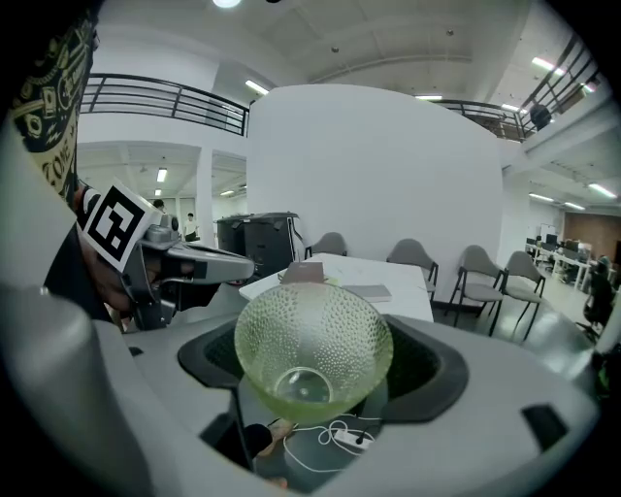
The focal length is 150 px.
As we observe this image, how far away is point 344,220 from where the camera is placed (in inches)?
71.58

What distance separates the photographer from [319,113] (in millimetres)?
1701

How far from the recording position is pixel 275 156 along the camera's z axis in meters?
2.256

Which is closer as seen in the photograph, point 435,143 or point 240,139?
point 435,143

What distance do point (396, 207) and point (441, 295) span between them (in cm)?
114.3

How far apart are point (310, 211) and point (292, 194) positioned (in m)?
0.421

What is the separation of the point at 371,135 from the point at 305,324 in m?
2.037

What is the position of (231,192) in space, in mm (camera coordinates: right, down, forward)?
(-3952, -2551, 6241)

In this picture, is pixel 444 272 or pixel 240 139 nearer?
pixel 444 272

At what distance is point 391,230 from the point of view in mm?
1543

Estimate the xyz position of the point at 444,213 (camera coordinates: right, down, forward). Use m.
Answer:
(1.353, -0.342, 1.205)

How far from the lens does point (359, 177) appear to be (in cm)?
162.3

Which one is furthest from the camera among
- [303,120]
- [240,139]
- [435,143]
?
[240,139]

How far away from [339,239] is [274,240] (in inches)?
32.18

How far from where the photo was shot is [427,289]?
1049 mm

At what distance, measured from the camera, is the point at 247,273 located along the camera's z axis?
0.174m

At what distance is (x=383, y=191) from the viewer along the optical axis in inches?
59.51

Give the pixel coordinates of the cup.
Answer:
(312,340)
